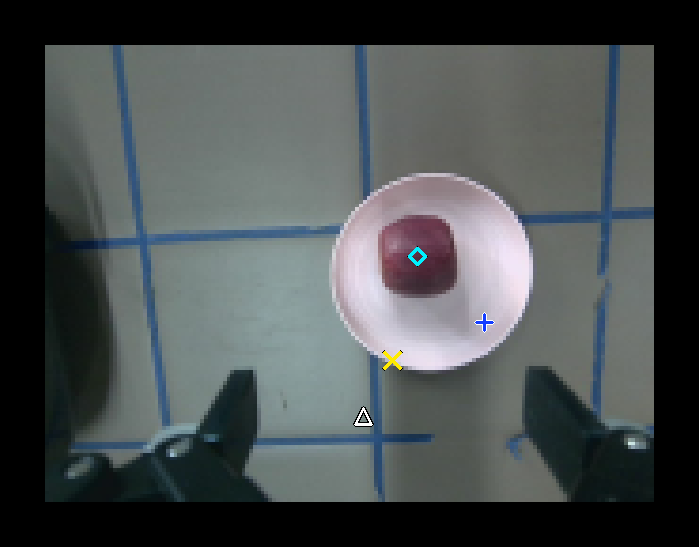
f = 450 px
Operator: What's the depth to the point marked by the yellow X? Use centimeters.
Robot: 45.7
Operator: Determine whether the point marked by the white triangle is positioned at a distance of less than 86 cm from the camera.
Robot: Yes
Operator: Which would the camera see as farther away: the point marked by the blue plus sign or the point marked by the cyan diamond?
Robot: point marked by the blue plus sign
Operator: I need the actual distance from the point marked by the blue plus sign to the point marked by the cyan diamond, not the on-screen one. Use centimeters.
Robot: 13.2
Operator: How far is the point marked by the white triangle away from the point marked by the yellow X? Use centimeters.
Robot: 8.8
